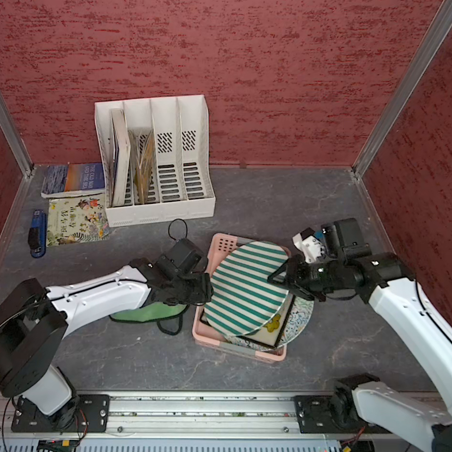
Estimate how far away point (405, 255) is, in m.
1.024
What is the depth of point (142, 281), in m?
0.596
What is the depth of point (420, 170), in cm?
97.4
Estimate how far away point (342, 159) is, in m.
1.248
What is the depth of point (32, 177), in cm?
122.4
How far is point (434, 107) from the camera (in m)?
0.917
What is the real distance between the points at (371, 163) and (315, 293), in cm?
72.6
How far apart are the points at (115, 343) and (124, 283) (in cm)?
36.0
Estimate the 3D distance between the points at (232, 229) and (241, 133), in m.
0.326
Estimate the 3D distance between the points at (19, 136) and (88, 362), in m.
0.757
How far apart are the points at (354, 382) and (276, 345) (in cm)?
15.8
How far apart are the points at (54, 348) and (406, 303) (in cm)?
49.5
